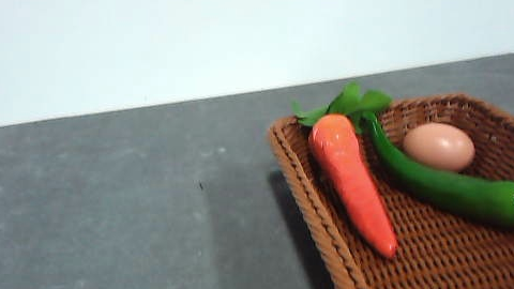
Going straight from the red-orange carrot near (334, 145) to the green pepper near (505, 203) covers 13.1 cm.
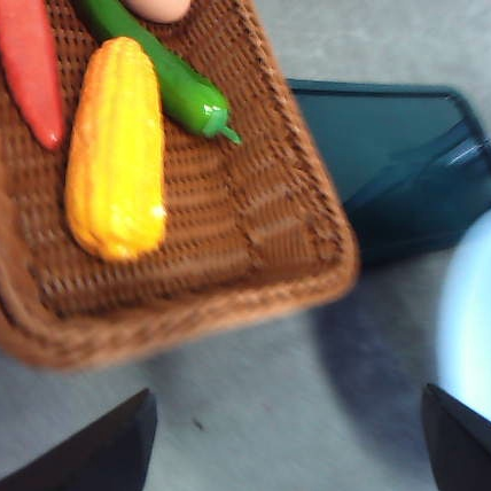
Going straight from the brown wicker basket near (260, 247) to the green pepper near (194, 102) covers 9.8 cm.
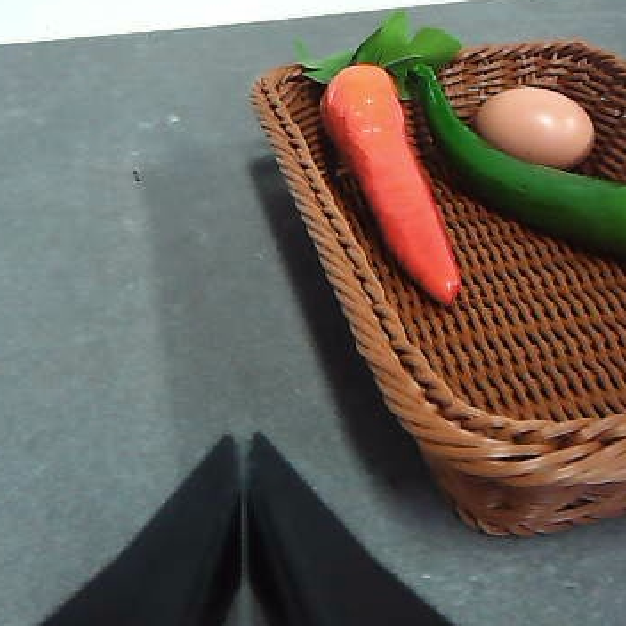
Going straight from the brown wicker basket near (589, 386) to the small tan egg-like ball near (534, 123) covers 16.4 cm.
